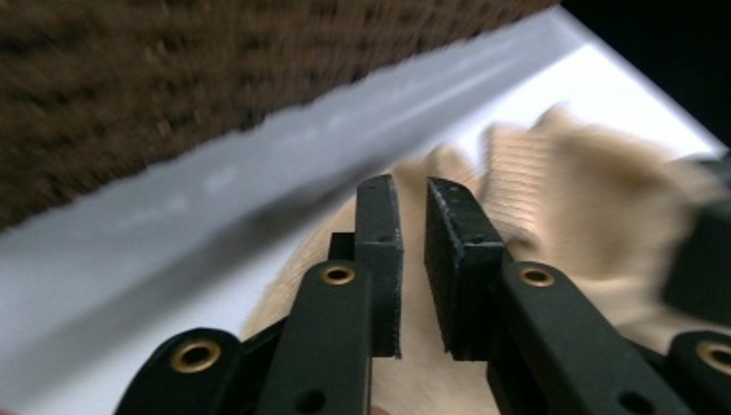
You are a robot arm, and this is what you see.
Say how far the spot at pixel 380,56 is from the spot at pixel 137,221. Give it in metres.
0.115 metres
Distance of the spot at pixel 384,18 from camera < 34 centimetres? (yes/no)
yes
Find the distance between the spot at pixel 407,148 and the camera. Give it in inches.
6.6 inches
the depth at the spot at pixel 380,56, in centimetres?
17.6 centimetres
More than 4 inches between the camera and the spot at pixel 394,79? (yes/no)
yes
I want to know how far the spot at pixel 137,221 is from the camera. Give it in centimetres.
11.1 centimetres
